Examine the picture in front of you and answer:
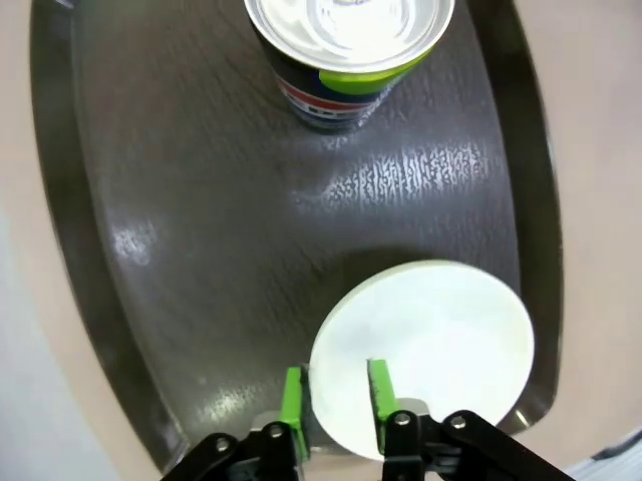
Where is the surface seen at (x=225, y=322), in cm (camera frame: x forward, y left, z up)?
(20.1, 5.0, -4.2)

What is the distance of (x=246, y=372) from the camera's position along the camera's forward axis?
0.209 meters

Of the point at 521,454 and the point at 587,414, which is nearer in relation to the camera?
the point at 521,454

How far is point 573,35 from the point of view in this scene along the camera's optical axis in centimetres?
17.8

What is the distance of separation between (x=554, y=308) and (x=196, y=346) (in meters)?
0.230

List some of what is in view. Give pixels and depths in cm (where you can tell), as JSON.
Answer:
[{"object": "soda can", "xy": [346, 50]}, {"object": "tray", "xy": [201, 250], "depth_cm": 19.6}]

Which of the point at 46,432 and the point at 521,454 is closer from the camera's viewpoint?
the point at 521,454

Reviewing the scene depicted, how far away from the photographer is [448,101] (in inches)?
7.29

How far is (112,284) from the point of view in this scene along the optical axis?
0.195 meters

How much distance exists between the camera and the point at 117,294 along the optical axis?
19.7cm

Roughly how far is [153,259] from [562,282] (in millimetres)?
254

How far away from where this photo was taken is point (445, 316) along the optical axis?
0.505ft

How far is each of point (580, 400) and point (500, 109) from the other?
0.265 m

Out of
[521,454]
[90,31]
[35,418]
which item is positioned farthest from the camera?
[35,418]

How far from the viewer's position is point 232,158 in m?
0.186

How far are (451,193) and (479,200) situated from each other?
0.019 metres

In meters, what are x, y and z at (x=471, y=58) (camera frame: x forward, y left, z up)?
(0.180, -0.093, 0.112)

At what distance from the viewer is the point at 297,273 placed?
20.1 cm
